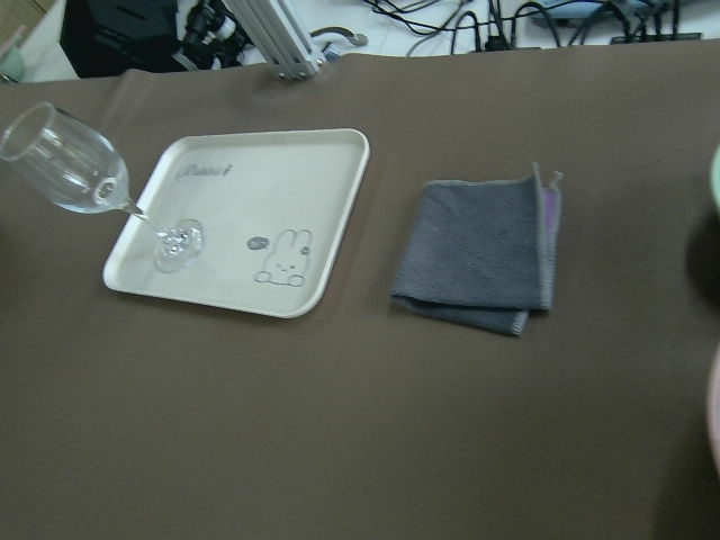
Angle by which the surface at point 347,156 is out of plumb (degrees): 87
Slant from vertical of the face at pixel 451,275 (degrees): 85
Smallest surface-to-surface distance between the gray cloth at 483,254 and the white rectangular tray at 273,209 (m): 0.075
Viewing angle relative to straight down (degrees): 37
